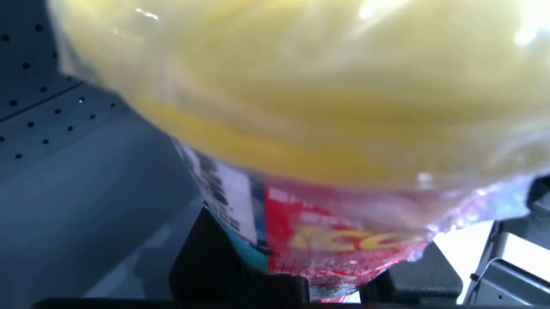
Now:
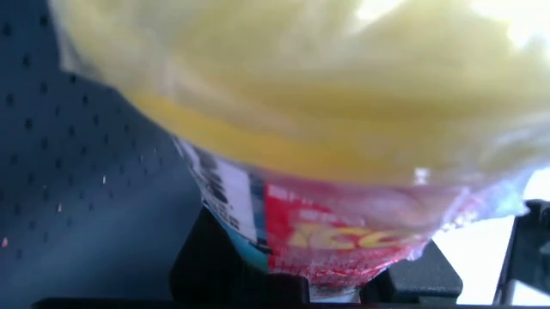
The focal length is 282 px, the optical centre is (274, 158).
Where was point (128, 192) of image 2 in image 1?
[91, 127]
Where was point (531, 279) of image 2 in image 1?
[523, 231]
